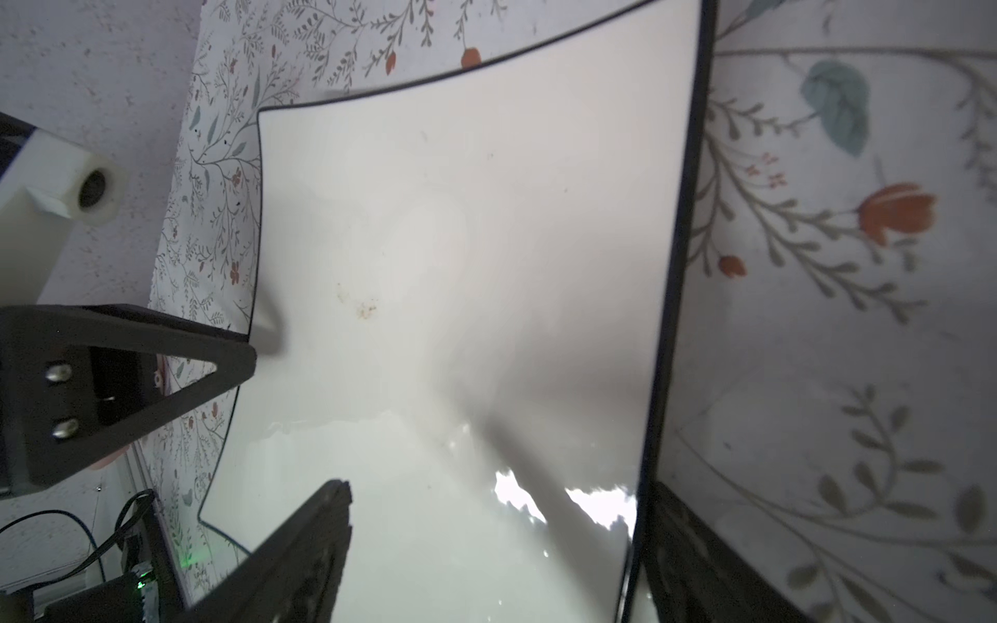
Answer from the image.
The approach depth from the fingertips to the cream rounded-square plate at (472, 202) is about 75 millimetres.
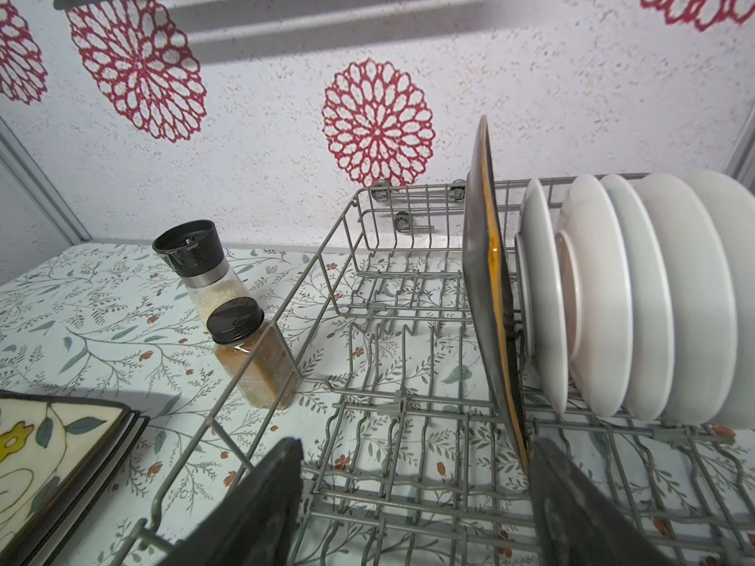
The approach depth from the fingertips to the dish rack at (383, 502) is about 81 millimetres.
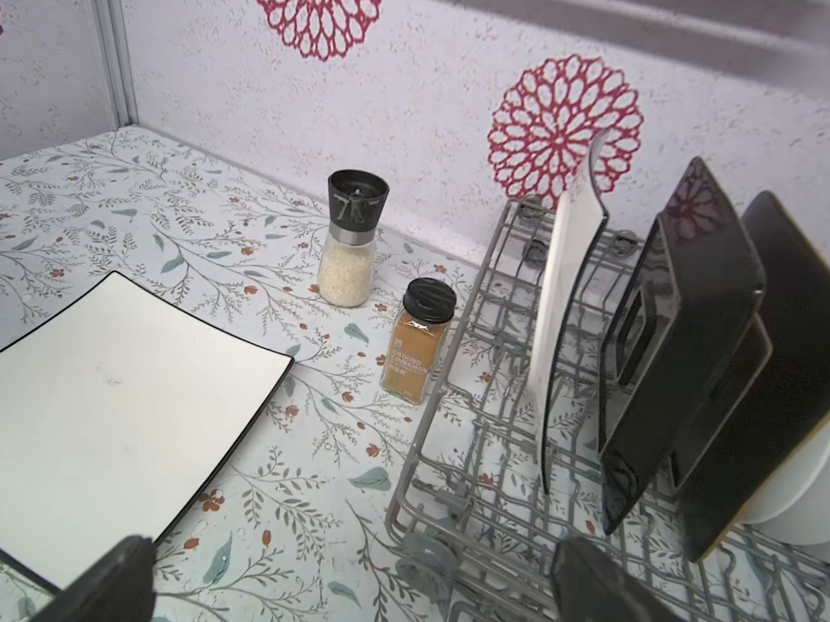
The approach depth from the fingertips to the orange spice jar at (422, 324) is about 242 millimetres.
